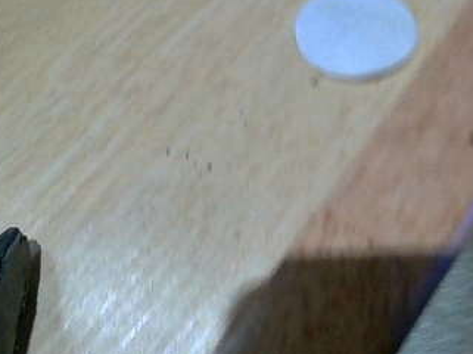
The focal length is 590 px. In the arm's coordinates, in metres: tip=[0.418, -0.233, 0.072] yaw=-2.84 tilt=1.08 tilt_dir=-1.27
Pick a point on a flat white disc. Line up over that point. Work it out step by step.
Flat white disc: at (355, 31)
Where the gripper would land: (263, 261)
Error right in the image ~ 0.020 m
Error up in the image ~ 0.048 m
Image right, in the arm's axes = (cos(yaw), sin(yaw)) = (cos(-2.84), sin(-2.84)) = (-0.955, -0.297)
Image up, in the arm's axes = (-sin(yaw), cos(yaw)) = (0.297, -0.955)
Move = error right * image right + error up * image up = 0.020 * (-0.955, -0.297) + 0.048 * (0.297, -0.955) = (-0.005, -0.052) m
New position = tip + move = (0.418, -0.233) + (-0.005, -0.052) = (0.413, -0.285) m
Distance to move = sqrt((-0.005)**2 + (-0.052)**2) = 0.052 m
Lined up before the move (within 0.02 m)? 0.052 >= 0.02, so no
